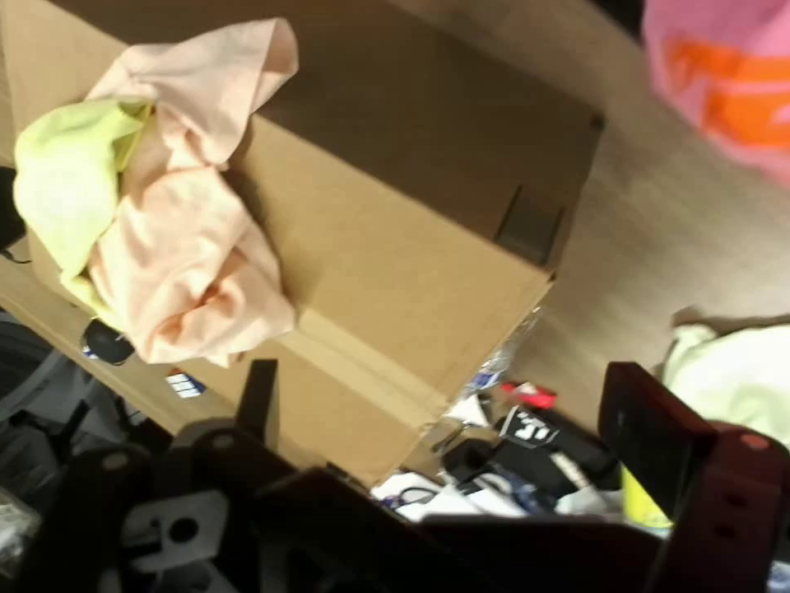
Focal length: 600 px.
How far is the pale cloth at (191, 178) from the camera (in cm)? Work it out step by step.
Actual size ≈ 23.9 cm
Edges: (189, 359), (193, 39)
Size in pixels = √((193 - 189)² + (359 - 39)²) = 320 px
Distance from the camera = focal length × actual size / size in pixels = 600 × 23.9 / 320 = 44.8 cm
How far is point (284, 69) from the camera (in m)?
0.420
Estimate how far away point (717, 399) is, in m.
0.667
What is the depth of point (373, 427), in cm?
59.1
